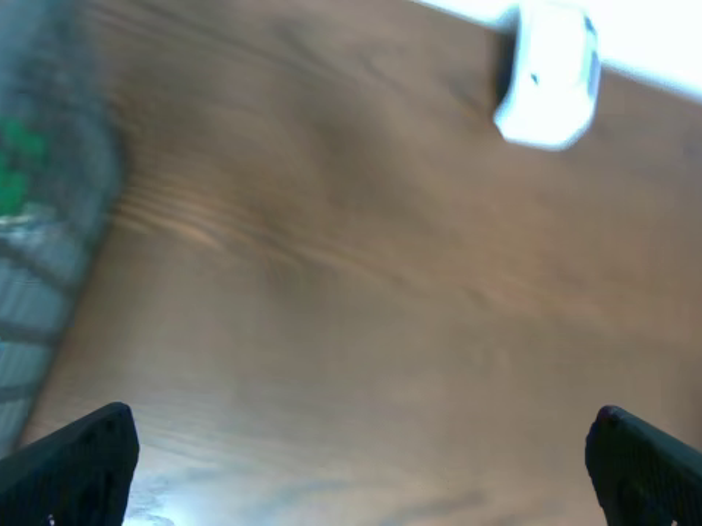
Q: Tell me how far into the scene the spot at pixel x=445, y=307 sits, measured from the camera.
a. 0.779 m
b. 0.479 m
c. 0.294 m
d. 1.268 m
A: b
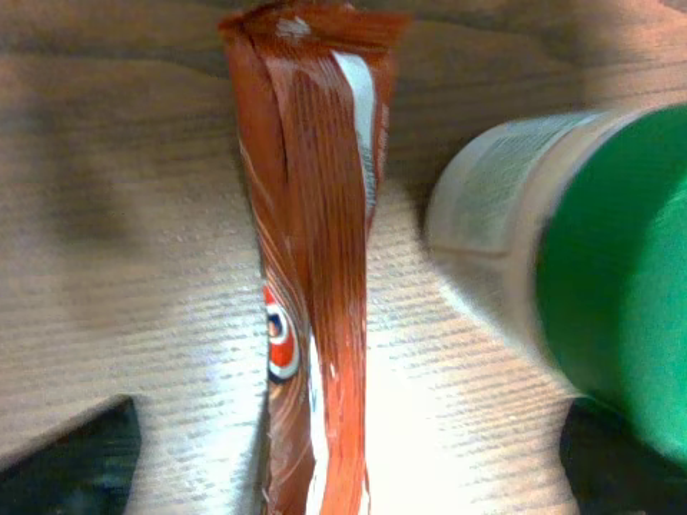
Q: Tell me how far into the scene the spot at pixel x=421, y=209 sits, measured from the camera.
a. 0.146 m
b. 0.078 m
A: a
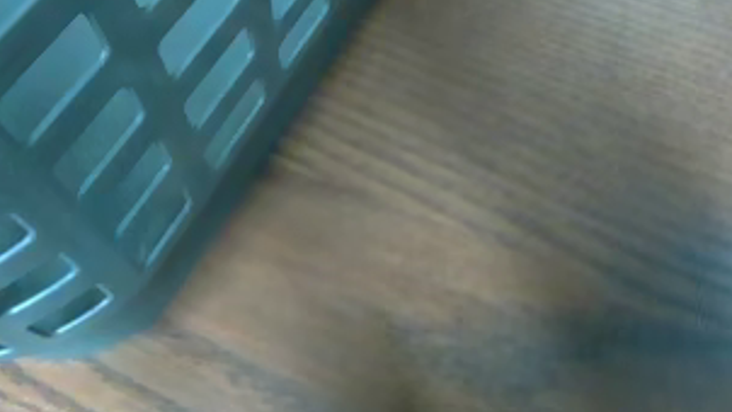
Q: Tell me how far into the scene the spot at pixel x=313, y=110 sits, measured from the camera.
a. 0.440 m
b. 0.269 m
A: b
